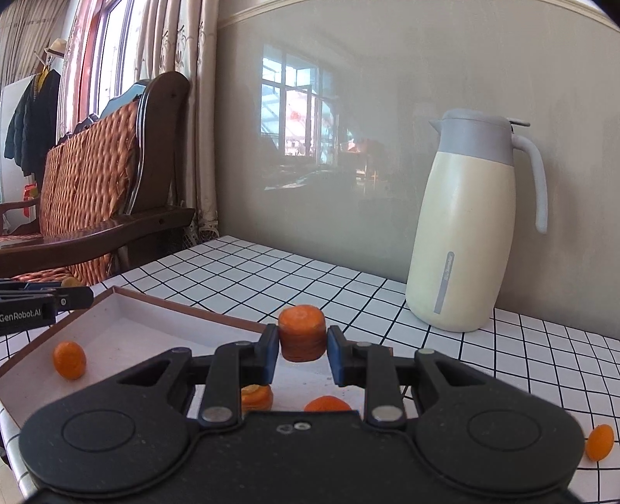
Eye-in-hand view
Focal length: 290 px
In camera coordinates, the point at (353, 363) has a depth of 9.6 cm.
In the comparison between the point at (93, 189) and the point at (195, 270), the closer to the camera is the point at (195, 270).
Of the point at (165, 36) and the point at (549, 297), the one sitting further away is the point at (165, 36).
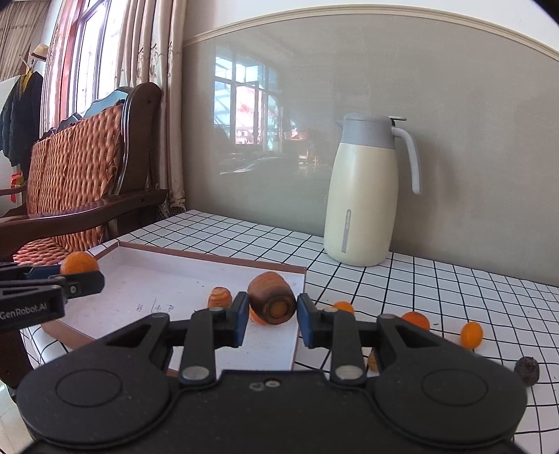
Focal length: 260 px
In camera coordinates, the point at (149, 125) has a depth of 67.4 cm.
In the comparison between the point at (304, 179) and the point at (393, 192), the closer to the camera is the point at (393, 192).
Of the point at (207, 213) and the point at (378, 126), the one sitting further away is the point at (207, 213).
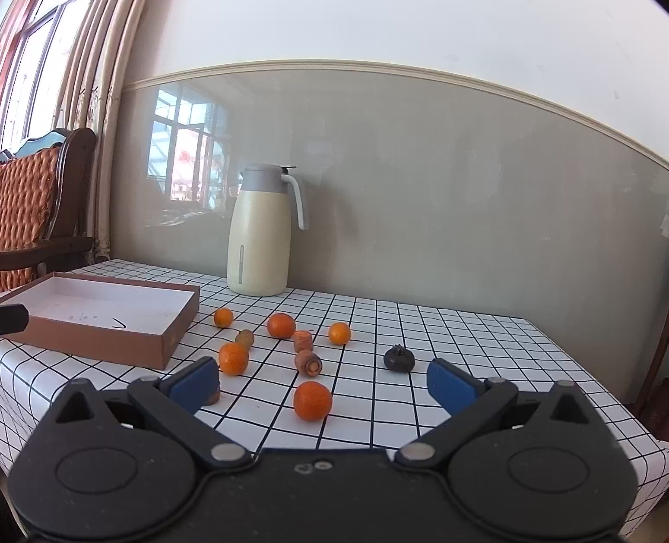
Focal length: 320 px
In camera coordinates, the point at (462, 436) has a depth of 6.0 cm.
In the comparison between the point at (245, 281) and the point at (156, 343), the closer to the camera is the point at (156, 343).
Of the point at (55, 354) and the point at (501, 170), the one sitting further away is the point at (501, 170).
